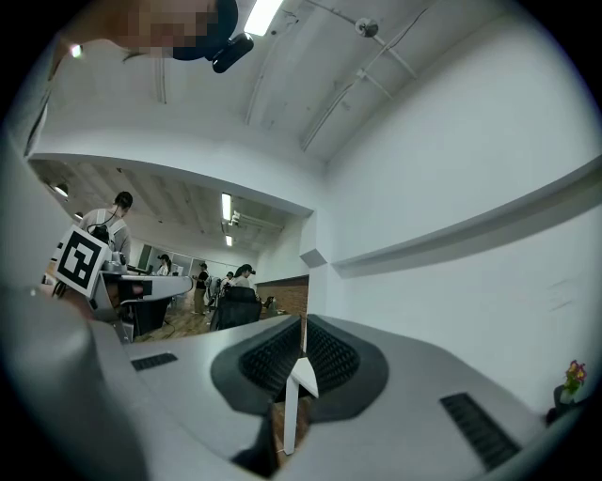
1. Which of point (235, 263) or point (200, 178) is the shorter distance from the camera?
point (200, 178)
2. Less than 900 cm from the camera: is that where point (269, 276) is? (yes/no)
yes
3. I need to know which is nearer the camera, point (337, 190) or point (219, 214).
point (337, 190)
